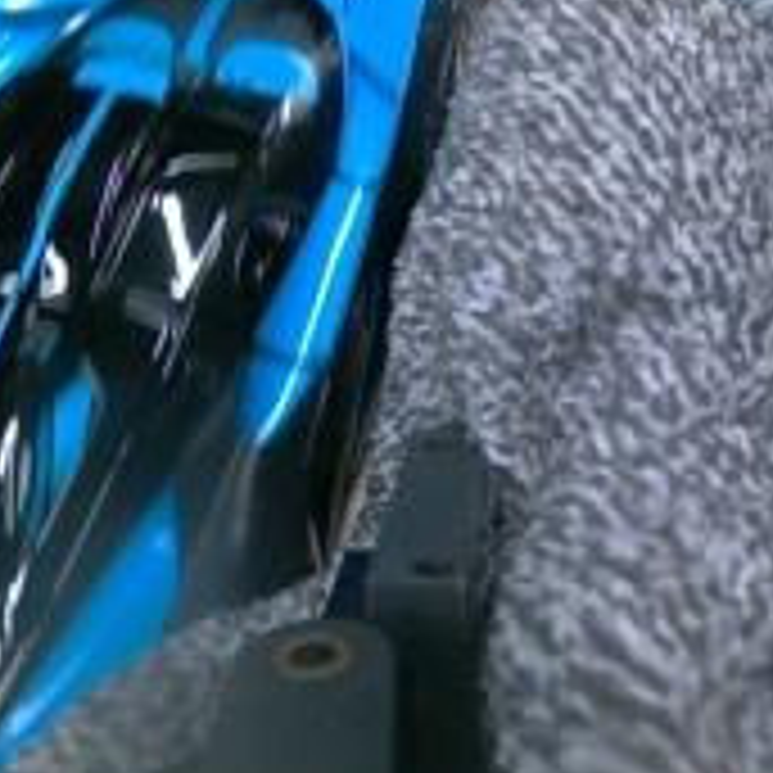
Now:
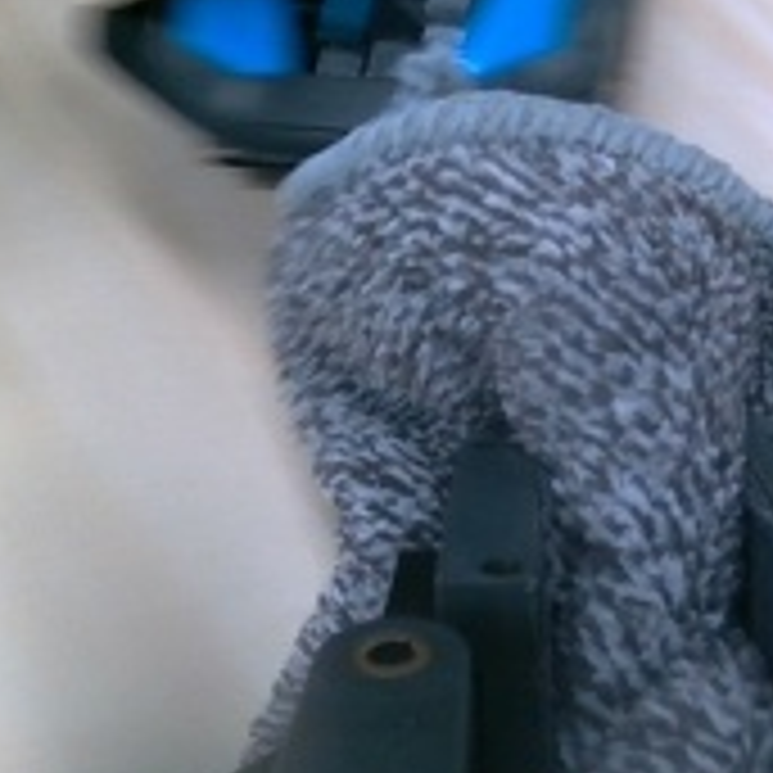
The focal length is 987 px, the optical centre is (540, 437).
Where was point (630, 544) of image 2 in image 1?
moved
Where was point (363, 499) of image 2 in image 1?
moved
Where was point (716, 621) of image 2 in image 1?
moved
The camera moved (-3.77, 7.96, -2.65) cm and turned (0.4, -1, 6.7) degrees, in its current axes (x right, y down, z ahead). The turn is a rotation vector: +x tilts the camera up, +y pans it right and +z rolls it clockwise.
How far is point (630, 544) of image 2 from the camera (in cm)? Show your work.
Match in image 1: it moved, so can't triangulate
Estimated depth ≈ 8.3 cm
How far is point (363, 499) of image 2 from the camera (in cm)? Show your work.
Match in image 1: it moved, so can't triangulate
Estimated depth ≈ 9.7 cm
